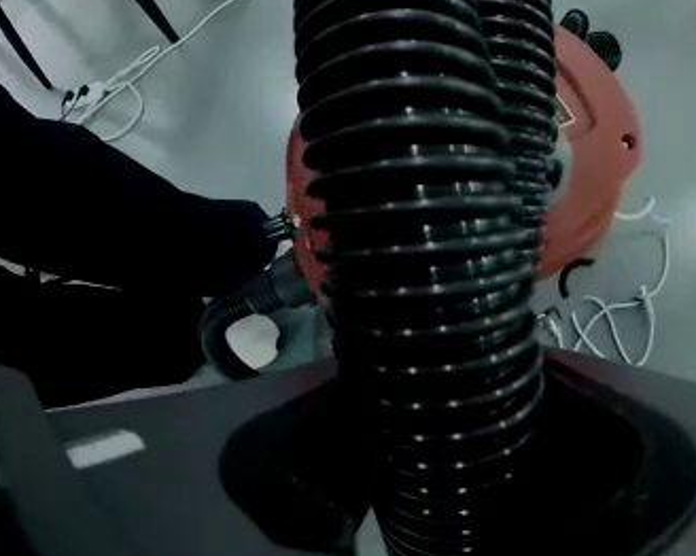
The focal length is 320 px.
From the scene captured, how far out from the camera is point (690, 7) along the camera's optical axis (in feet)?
1.42

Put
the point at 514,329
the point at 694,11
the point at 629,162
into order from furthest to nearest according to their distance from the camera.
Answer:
the point at 694,11 → the point at 629,162 → the point at 514,329

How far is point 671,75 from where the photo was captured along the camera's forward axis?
473mm

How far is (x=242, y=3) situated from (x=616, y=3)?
1.26 meters

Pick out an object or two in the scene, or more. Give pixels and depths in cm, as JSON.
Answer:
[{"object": "hose", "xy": [410, 230], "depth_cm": 7.1}, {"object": "vacuum cleaner", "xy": [603, 136], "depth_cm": 15.4}]

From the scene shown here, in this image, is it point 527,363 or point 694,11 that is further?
point 694,11

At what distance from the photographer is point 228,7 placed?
2.805 feet

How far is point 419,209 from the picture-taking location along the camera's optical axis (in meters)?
0.07

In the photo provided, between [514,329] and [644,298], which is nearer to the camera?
[514,329]

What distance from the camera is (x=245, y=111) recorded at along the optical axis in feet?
2.53

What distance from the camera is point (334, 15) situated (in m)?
0.07

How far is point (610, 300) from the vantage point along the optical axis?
515 millimetres

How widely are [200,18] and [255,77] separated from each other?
0.41 metres

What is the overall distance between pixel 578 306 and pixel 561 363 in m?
0.58

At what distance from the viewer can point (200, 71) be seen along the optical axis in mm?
831

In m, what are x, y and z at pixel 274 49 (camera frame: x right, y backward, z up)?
(-0.245, -0.781, 0.604)

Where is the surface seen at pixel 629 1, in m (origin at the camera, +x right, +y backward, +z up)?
(0.865, -0.512, 0.883)

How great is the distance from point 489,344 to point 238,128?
2.780ft
